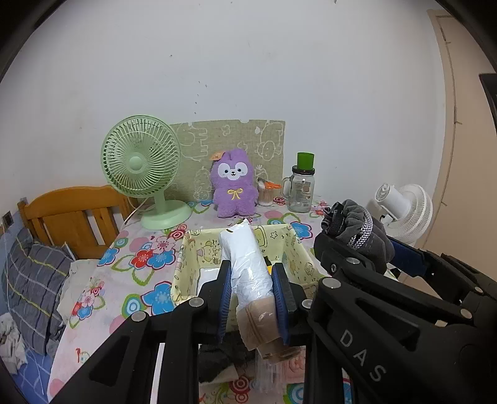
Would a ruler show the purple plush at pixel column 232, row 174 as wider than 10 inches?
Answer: nope
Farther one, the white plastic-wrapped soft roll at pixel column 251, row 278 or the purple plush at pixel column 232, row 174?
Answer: The purple plush lies farther out.
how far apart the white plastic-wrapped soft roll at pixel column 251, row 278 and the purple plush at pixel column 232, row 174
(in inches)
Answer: ~19.3 inches
